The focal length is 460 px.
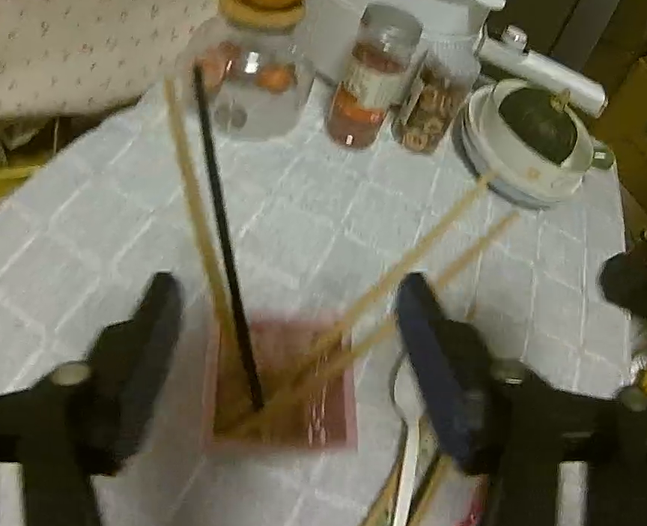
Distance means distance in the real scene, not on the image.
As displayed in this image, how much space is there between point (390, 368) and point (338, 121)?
251 millimetres

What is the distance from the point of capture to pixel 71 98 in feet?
1.67

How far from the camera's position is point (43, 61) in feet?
1.54

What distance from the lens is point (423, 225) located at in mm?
444

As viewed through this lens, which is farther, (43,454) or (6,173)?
(6,173)

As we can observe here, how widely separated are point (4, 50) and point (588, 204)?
2.580 feet

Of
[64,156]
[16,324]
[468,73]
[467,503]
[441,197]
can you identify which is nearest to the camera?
[16,324]

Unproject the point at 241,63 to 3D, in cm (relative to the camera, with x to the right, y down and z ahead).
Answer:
(-7.5, -18.3, 39.2)

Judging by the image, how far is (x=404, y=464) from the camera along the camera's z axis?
1.024ft

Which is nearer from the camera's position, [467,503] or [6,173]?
[467,503]

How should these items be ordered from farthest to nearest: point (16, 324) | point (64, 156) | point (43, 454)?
point (64, 156) > point (16, 324) > point (43, 454)

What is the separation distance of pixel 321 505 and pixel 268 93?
364 mm

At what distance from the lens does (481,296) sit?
41.9 cm

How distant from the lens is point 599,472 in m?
0.07

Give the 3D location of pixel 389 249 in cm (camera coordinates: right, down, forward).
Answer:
(6.0, -1.2, 41.8)

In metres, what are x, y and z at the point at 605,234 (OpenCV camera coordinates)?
(0.366, -0.019, 0.517)

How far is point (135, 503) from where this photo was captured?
25.6cm

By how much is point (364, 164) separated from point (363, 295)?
0.15m

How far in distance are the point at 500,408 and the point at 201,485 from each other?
261 mm

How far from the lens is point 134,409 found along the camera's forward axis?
0.08 metres

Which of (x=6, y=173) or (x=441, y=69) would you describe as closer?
(x=441, y=69)

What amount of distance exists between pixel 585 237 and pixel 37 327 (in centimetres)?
57.7

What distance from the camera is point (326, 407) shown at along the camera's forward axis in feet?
0.83
